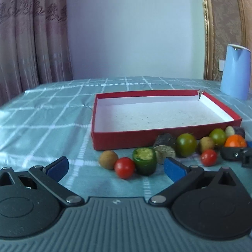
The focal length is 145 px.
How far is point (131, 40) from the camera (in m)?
1.078
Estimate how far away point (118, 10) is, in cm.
96.4
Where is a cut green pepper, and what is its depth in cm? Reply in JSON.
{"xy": [144, 160], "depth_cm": 16.5}
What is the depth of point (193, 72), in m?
1.044
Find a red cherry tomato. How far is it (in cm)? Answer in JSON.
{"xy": [124, 167], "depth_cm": 16.7}
